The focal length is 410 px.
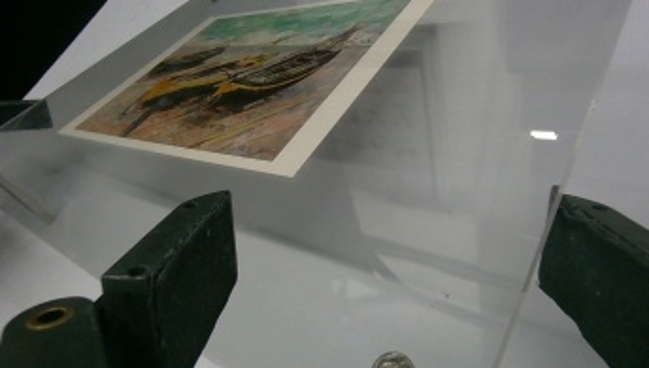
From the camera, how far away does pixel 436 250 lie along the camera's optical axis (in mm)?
146

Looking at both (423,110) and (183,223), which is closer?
(183,223)

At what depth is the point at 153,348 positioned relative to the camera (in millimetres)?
65

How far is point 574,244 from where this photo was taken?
3.27 inches

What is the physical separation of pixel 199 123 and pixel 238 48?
7.6 cm

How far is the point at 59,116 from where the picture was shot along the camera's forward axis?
0.289 m

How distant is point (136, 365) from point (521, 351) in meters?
0.103

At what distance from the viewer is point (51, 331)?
59 millimetres

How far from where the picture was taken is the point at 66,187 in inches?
12.72

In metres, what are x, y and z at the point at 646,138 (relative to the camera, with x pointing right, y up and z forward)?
(0.107, 0.015, 0.128)

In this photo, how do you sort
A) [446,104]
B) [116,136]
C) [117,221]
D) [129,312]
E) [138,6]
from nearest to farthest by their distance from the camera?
[129,312] → [446,104] → [116,136] → [117,221] → [138,6]

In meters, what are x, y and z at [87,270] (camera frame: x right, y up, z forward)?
(-0.139, -0.051, 0.250)

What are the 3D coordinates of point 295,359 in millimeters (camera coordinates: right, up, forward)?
(-11, -65, 152)

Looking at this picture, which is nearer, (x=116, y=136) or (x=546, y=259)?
(x=546, y=259)

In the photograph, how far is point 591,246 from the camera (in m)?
0.078

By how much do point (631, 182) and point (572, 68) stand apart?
0.181 feet

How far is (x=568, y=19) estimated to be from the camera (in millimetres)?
169

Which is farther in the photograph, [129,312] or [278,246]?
[278,246]

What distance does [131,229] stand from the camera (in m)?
0.251

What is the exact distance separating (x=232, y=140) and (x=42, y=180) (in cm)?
27.3

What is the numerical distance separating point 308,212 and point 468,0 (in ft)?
0.448

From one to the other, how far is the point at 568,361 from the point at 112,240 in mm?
244

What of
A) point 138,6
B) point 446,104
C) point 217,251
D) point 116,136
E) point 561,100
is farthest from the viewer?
point 138,6
